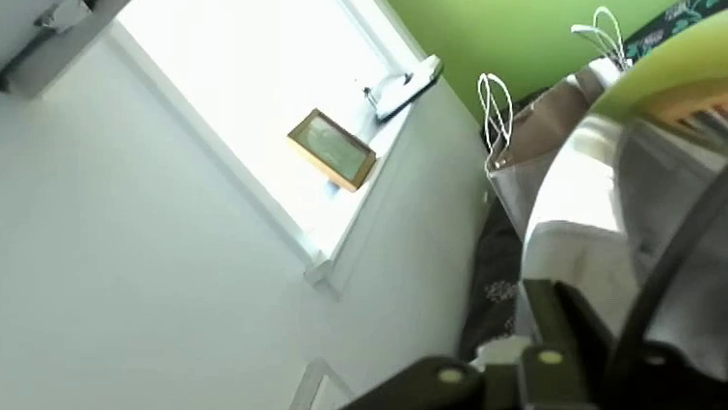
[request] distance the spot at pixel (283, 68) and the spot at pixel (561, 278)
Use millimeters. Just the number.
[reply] 1438
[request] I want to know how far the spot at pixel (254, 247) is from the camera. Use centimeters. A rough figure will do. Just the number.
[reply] 91
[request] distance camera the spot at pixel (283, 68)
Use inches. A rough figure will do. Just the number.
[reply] 61
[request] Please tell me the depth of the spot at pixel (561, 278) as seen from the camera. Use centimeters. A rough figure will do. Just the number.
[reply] 16
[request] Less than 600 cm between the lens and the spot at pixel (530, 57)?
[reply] Yep.
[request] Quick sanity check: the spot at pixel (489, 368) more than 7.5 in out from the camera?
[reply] Nope.
